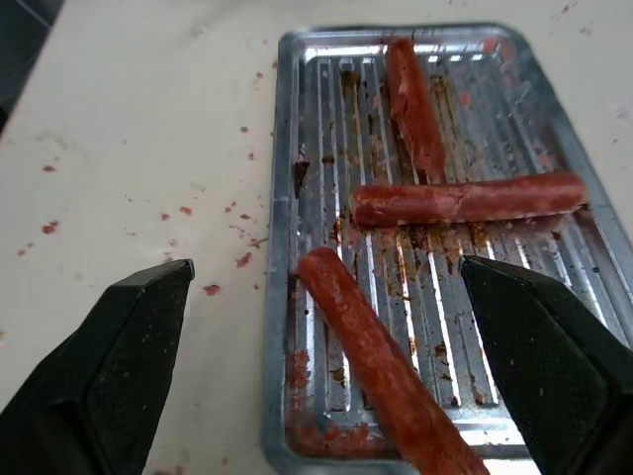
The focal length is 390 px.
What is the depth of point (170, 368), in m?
0.084
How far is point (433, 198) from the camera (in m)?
0.166
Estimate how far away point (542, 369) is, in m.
0.068
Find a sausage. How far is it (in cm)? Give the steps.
Location: (381, 367)
Endpoints: (362, 389), (405, 358)
Apparent size = √((405 − 362)² + (389 − 358)²) = 53 px
Actual size ≈ 1.8 cm
Distance from the camera = focal length × actual size ÷ apparent size = 390 × 1.8 ÷ 53 = 13.2 cm
